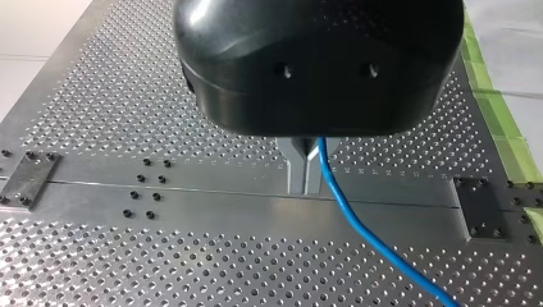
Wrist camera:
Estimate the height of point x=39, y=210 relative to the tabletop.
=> about 0.0 cm
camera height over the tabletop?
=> about 43.9 cm
